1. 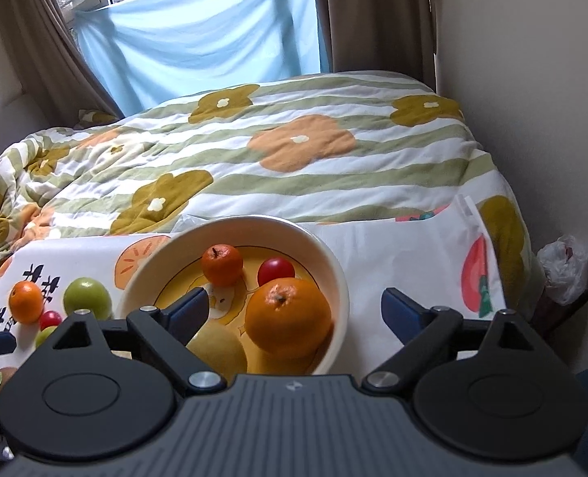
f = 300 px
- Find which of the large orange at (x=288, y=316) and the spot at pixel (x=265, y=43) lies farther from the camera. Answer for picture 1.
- The spot at pixel (x=265, y=43), it's more distant.
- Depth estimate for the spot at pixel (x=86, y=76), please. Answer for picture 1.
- I'd estimate 121.3 centimeters.
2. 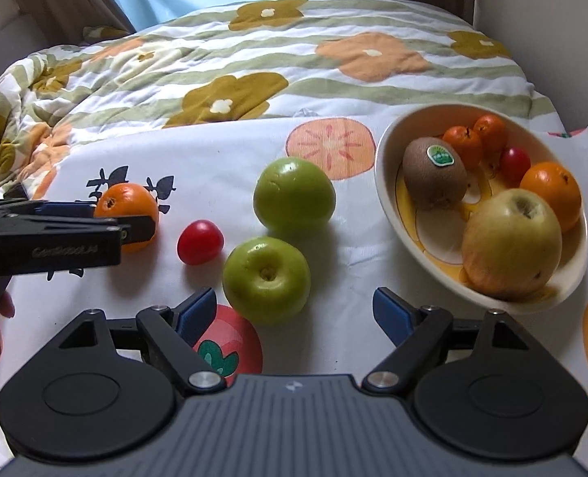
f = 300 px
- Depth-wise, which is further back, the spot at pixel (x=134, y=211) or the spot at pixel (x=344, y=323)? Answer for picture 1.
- The spot at pixel (x=134, y=211) is the more distant one.
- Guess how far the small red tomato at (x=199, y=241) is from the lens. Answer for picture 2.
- It's about 20.5 centimeters away.
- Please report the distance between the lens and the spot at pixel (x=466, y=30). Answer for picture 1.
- About 73.6 centimeters from the camera.
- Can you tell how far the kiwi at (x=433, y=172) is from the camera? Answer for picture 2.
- It's 19.1 centimeters away.
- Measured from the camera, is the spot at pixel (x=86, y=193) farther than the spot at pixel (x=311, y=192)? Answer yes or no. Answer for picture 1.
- yes
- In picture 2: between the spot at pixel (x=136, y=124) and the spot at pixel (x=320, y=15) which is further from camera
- That's the spot at pixel (x=320, y=15).
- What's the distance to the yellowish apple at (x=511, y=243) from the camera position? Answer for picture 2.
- Depth: 14.1 centimeters.
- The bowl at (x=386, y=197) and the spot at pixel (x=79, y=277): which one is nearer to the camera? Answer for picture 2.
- It looks like the bowl at (x=386, y=197) is nearer.
